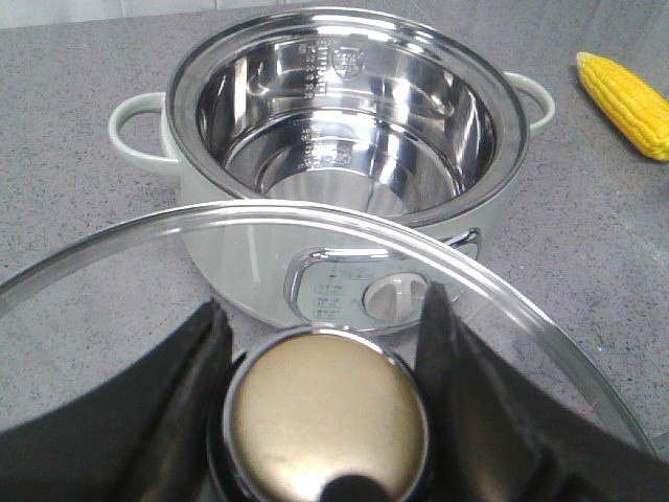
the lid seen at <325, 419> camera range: 0.09 m
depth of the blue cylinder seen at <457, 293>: Not found
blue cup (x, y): No blue cup in view
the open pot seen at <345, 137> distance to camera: 0.45 m
